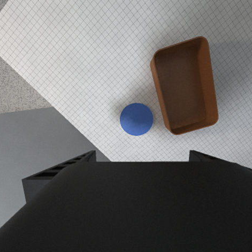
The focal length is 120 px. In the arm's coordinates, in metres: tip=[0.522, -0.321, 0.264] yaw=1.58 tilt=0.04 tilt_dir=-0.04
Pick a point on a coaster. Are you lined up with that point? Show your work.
Coaster: pixel (136, 119)
Where the gripper would land: (136, 117)
Error right in the image ≈ 0.000 m
Error up in the image ≈ -0.007 m
Image right, in the arm's axes = (cos(yaw), sin(yaw)) = (cos(1.58), sin(1.58)) = (-0.009, 1.000)
Image up, in the arm's axes = (-sin(yaw), cos(yaw)) = (-1.000, -0.009)
Move = error right · image right + error up · image up = 0.000 · (-0.009, 1.000) + (-0.007) · (-1.000, -0.009) = (0.007, 0.000) m
Target = tip + move = (0.522, -0.321) + (0.007, 0.000) = (0.529, -0.321) m
Length of the move = √(0.007² + 0.000²) = 0.007 m
Lined up (within 0.02 m)? 0.007 < 0.02, so yes
